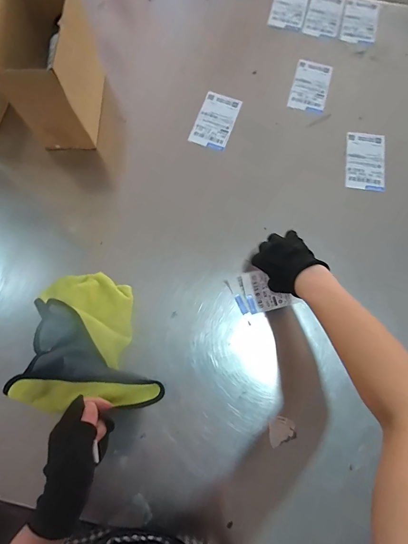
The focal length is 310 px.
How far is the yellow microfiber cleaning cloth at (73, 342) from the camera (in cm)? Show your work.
Opposite edges: (3, 388), (164, 388)
Actual size ≈ 26.5 cm
Size in pixels = 164 - 3 = 161 px
Distance = focal length * actual size / size in pixels = 310 * 26.5 / 161 = 51.0 cm
